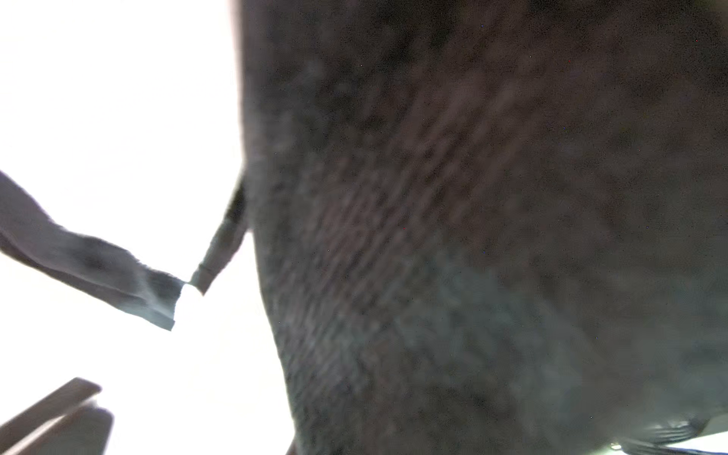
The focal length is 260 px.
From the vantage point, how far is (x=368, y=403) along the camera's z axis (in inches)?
2.46

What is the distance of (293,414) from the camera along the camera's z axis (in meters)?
0.08

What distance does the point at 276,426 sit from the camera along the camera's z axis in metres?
0.24

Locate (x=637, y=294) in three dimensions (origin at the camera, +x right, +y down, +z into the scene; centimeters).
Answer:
(3.9, 0.9, 3.5)

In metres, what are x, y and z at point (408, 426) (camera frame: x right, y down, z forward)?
(0.011, 0.040, 0.054)

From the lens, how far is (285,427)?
24.0 centimetres

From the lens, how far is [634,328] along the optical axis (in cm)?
3.6

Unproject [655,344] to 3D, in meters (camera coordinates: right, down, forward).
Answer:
(0.043, 0.016, 0.037)

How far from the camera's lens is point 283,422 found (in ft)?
0.77

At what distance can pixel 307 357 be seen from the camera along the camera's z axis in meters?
0.07

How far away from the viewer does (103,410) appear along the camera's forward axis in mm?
111

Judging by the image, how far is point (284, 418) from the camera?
22.8 centimetres
